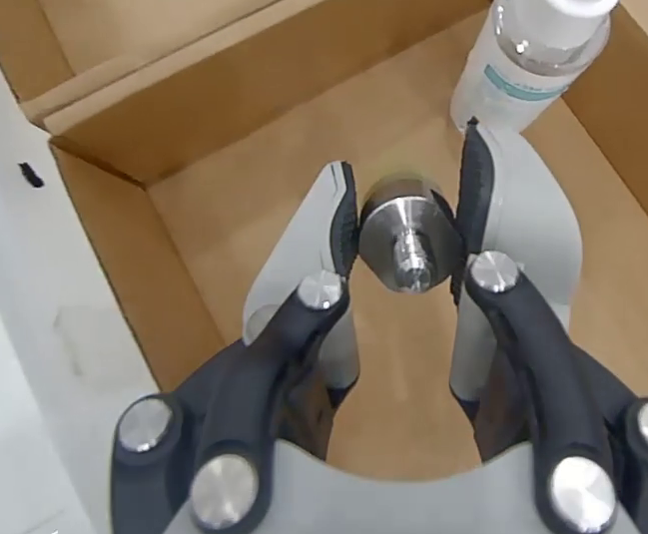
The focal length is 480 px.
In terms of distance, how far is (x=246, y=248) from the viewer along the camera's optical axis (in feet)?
0.767

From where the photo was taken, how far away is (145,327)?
178 mm

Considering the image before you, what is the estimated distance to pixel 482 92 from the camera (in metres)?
0.174

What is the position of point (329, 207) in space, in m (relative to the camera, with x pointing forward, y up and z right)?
(0.110, 0.013, 0.000)

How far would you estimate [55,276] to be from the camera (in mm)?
154

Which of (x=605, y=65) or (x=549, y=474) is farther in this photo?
(x=605, y=65)

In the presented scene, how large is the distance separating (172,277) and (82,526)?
11.3 centimetres

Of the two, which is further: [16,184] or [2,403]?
[2,403]

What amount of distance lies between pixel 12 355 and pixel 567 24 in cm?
26.4

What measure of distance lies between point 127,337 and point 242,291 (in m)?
0.069

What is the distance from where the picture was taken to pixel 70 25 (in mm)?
251

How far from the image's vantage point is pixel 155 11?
24.8cm

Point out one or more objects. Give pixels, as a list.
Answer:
- clear spray bottle (544,33)

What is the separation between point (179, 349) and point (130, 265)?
0.035 metres

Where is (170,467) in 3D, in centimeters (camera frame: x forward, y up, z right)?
(7.8, -2.7, -2.1)

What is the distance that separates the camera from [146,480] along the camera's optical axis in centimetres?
7.7

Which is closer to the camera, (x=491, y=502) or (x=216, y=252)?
(x=491, y=502)

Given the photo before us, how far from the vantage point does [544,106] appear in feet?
0.554
